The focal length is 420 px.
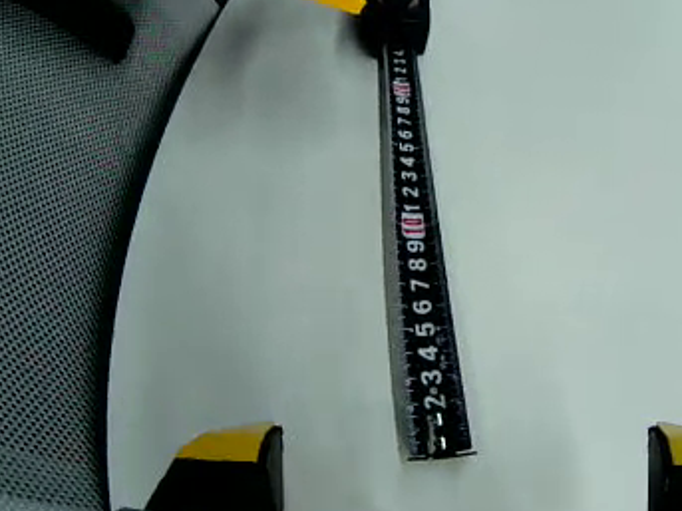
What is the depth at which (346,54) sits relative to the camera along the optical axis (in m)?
0.278

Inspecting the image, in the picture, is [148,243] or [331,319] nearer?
[331,319]

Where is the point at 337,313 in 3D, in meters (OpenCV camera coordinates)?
(-0.002, 0.026, 0.189)

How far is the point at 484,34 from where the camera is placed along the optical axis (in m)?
0.269

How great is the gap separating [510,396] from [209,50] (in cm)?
33.5

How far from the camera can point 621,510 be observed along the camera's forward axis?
0.121m

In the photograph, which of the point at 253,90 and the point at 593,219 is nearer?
the point at 593,219

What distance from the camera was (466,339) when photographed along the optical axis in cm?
17.1

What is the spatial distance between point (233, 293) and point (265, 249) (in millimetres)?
27

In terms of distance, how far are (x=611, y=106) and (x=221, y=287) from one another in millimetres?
256

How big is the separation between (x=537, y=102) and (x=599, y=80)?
0.059 meters

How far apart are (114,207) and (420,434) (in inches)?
9.39

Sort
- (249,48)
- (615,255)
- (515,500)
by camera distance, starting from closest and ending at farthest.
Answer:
(515,500) → (615,255) → (249,48)

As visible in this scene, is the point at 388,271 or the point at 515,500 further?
the point at 388,271

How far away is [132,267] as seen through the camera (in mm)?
224

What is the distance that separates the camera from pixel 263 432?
0.090 meters

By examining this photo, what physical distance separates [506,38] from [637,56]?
0.356 feet

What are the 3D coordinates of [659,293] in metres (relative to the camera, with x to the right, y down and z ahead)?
(0.149, 0.021, 0.159)

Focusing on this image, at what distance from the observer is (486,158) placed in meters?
0.214

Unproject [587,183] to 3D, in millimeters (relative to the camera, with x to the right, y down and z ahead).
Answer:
(130, -38, 194)

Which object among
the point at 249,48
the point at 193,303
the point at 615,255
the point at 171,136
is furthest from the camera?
the point at 249,48

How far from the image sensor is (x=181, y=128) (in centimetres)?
27.2

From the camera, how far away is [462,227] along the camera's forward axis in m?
0.197
